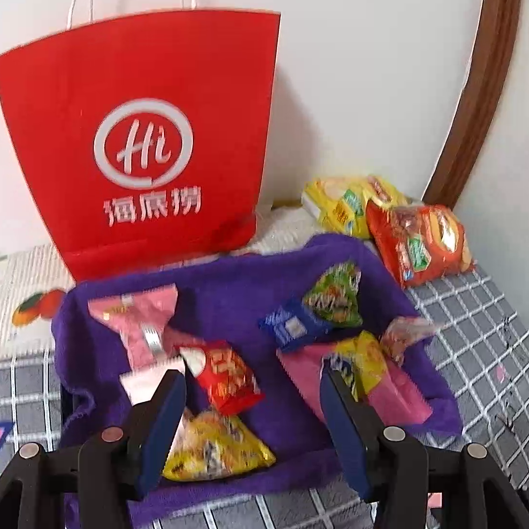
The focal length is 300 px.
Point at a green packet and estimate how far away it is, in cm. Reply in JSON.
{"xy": [331, 299], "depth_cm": 28.3}
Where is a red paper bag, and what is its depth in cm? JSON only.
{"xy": [138, 120], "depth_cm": 19.0}
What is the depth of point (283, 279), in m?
0.319
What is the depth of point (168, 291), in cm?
26.2
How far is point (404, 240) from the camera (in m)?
0.326
